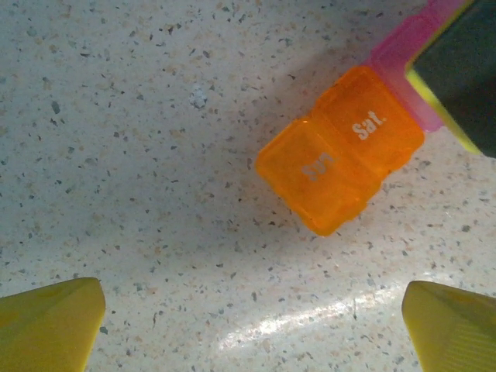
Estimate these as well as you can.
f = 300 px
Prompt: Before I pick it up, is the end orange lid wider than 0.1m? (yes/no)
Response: no

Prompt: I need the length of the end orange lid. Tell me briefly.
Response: Approximately 0.056m.

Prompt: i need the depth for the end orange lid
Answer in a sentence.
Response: That's 0.115m.

